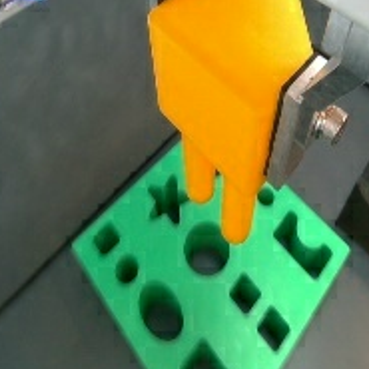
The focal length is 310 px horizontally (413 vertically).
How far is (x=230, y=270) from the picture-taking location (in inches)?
13.98

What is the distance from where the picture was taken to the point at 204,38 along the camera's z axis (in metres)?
0.124

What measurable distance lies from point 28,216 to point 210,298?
0.242 meters

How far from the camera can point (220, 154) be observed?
0.140 meters

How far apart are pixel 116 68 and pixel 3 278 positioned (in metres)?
0.263

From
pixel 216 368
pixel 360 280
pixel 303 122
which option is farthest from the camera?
pixel 360 280

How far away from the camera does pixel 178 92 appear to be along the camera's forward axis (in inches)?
5.56

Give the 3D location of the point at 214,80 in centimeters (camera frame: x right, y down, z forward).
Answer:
(1.1, -2.9, 11.7)

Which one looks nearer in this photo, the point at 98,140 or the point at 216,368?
the point at 216,368

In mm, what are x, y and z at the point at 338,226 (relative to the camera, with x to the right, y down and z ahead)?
(217, 44, 428)

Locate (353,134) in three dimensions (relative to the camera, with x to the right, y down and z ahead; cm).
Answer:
(28.1, -6.2, 49.8)

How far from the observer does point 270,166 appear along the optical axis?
13.1cm

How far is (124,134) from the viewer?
1.501 ft

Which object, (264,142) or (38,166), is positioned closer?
(264,142)

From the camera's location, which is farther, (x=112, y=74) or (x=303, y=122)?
(x=112, y=74)

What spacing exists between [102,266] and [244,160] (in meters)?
0.275

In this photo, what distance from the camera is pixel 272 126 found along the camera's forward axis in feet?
0.377

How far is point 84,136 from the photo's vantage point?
1.453 feet

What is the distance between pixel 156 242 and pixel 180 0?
0.265m

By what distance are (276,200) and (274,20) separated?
0.283 m

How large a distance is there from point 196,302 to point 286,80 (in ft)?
0.859

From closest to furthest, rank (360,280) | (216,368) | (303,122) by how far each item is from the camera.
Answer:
(303,122), (216,368), (360,280)

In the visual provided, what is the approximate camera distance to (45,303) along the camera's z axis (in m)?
0.400
